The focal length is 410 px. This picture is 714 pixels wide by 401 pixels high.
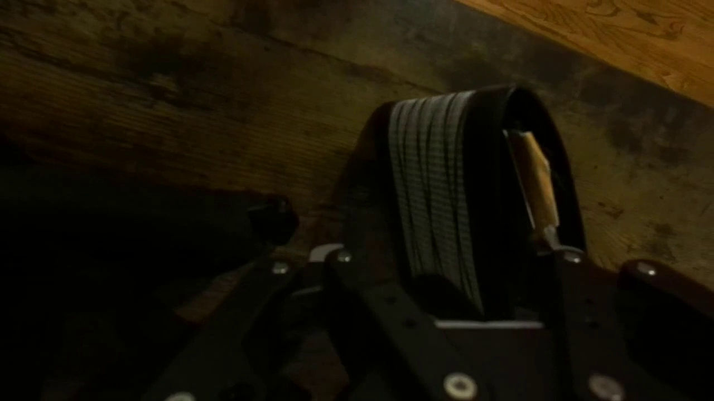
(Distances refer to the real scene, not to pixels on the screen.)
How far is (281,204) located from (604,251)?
0.23 meters

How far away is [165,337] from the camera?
0.719 ft

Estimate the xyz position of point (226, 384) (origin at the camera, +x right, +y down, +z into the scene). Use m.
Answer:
(-0.025, 0.035, 0.078)

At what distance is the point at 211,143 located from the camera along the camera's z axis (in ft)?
0.68

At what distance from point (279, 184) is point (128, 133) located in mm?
76

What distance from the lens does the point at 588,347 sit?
0.08 meters

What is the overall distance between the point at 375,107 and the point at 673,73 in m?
1.42

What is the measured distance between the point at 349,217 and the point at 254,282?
0.419 ft

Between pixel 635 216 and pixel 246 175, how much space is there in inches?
10.38

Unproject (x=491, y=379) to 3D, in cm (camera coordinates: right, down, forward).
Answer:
(2.6, 3.5, 8.0)

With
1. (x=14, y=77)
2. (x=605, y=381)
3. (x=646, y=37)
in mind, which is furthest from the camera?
(x=646, y=37)

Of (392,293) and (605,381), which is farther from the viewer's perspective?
(392,293)

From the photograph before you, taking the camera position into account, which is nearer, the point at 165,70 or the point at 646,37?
the point at 165,70

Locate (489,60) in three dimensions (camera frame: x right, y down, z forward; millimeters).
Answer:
(75, -82, 237)

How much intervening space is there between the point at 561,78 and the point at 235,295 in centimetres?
23.6

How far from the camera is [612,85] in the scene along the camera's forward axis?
0.26 metres

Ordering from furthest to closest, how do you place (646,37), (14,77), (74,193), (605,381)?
(646,37) > (14,77) > (74,193) > (605,381)

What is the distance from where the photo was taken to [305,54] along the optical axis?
21.1 centimetres

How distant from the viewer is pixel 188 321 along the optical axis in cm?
22.2

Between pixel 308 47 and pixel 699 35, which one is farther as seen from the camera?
pixel 699 35

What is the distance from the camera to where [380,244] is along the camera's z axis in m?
0.24

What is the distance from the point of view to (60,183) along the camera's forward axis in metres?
0.12

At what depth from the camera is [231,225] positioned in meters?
0.15
